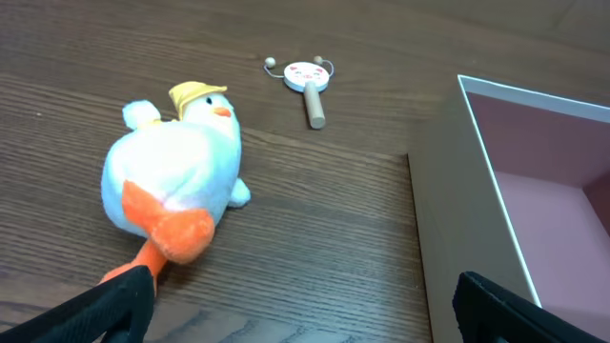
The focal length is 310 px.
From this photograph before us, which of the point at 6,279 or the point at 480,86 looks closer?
the point at 6,279

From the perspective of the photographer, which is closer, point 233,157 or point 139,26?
point 233,157

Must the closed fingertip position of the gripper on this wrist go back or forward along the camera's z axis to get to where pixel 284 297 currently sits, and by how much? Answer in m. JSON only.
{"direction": "forward", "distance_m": 0.108}

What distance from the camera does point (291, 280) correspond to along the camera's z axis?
0.211 meters

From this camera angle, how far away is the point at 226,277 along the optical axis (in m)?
0.205

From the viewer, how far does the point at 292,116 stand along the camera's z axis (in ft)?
1.021

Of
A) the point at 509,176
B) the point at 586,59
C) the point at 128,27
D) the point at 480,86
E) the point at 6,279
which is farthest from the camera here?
the point at 586,59

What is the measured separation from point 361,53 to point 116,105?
0.292 meters

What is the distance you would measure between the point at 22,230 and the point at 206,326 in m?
0.139

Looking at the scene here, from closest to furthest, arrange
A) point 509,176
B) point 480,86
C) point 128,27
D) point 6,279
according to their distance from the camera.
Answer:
1. point 6,279
2. point 480,86
3. point 509,176
4. point 128,27

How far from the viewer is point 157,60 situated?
0.330 m

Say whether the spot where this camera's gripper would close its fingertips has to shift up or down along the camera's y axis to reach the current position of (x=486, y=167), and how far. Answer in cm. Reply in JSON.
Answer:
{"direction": "up", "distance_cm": 3.7}

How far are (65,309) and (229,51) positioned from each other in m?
0.343

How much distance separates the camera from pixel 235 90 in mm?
320

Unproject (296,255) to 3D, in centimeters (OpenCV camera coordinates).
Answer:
(-0.8, 6.0, 22.3)

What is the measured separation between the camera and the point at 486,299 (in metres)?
0.080

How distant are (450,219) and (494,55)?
37.9 cm

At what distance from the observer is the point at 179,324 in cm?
18.4

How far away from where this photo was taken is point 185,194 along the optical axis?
0.168m

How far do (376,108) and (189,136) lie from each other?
8.83 inches

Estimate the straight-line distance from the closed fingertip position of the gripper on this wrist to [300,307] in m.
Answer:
0.119

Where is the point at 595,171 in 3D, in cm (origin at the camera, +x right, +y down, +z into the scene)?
(27.7, -0.1, 29.4)

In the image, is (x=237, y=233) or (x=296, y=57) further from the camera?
(x=296, y=57)

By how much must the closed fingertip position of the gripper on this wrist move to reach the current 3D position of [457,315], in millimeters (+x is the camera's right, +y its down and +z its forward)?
(47, 10, -1)

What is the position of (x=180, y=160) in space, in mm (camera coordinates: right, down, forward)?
(-69, -7, 169)

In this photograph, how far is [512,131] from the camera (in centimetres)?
27.6

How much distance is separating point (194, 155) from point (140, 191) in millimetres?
33
